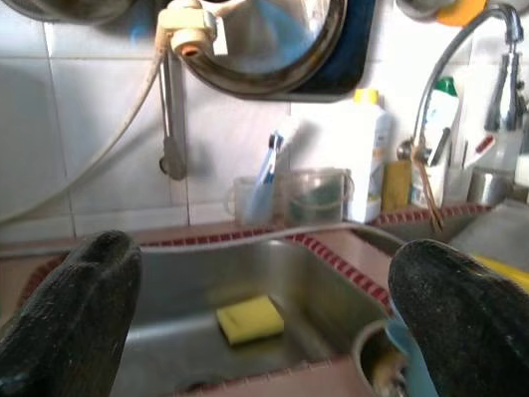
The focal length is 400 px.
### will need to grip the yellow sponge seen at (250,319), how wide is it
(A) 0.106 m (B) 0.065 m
(B)

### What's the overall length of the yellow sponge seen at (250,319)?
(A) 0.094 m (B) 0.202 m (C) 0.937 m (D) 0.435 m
(A)

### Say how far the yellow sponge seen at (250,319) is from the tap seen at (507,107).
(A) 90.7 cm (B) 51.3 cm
(B)

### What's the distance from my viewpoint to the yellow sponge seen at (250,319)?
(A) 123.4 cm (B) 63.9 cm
(B)

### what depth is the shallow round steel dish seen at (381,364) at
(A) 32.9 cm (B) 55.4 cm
(A)

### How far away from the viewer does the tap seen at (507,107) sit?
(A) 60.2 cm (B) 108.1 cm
(A)

